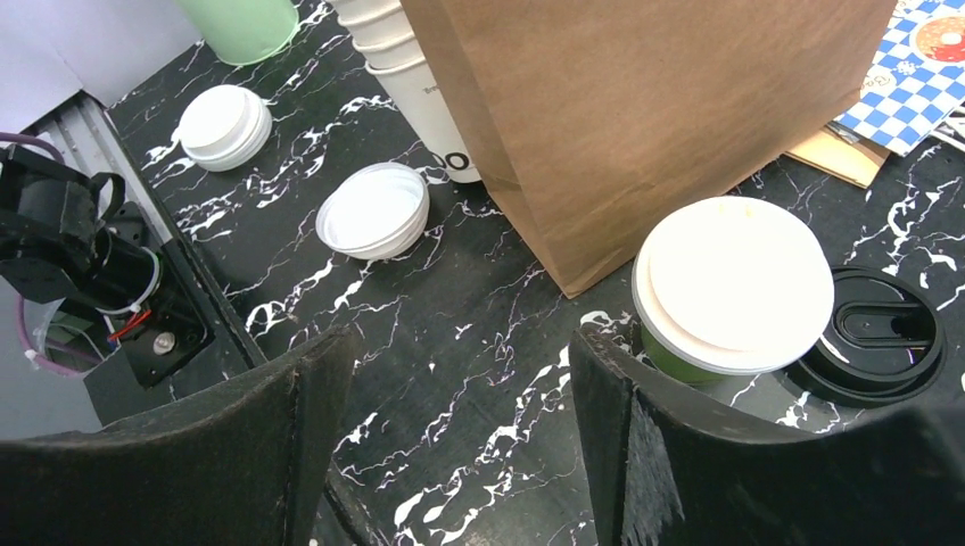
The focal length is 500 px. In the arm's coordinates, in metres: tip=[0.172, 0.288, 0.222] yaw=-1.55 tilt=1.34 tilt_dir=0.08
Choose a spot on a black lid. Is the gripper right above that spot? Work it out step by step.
Black lid: at (873, 363)
Where the gripper would land: (536, 437)
Error right in the image: about 0.202 m
Error up in the image: about 0.029 m
Image right, in the arm's axes = (cos(yaw), sin(yaw)) = (cos(-1.55), sin(-1.55)) = (0.021, -1.000)
Image up, in the arm's axes = (-sin(yaw), cos(yaw)) = (1.000, 0.021)
Move = error right * image right + error up * image up = 0.202 * (0.021, -1.000) + 0.029 * (1.000, 0.021) = (0.033, -0.201) m
Target = tip + move = (0.172, 0.288) + (0.033, -0.201) = (0.205, 0.087) m
Length of the move = sqrt(0.033^2 + (-0.201)^2) = 0.204 m
Lined up (within 0.02 m)? 0.204 >= 0.02, so no
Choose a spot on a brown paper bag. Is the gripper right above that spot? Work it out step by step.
Brown paper bag: at (628, 101)
Where the gripper would land: (536, 437)
Error right in the image: about 0.067 m
Error up in the image: about 0.114 m
Image right, in the arm's axes = (cos(yaw), sin(yaw)) = (cos(-1.55), sin(-1.55)) = (0.021, -1.000)
Image up, in the arm's axes = (-sin(yaw), cos(yaw)) = (1.000, 0.021)
Move = error right * image right + error up * image up = 0.067 * (0.021, -1.000) + 0.114 * (1.000, 0.021) = (0.115, -0.065) m
Target = tip + move = (0.172, 0.288) + (0.115, -0.065) = (0.287, 0.223) m
Length of the move = sqrt(0.115^2 + (-0.065)^2) = 0.132 m
Lined up (within 0.02 m)? 0.132 >= 0.02, so no
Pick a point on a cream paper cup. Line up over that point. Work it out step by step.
Cream paper cup: at (732, 270)
Where the gripper would land: (536, 437)
Error right in the image: about 0.110 m
Error up in the image: about 0.055 m
Image right, in the arm's axes = (cos(yaw), sin(yaw)) = (cos(-1.55), sin(-1.55)) = (0.021, -1.000)
Image up, in the arm's axes = (-sin(yaw), cos(yaw)) = (1.000, 0.021)
Move = error right * image right + error up * image up = 0.110 * (0.021, -1.000) + 0.055 * (1.000, 0.021) = (0.057, -0.109) m
Target = tip + move = (0.172, 0.288) + (0.057, -0.109) = (0.229, 0.179) m
Length of the move = sqrt(0.057^2 + (-0.109)^2) = 0.123 m
Lined up to begin with (within 0.02 m)? 0.123 >= 0.02, so no
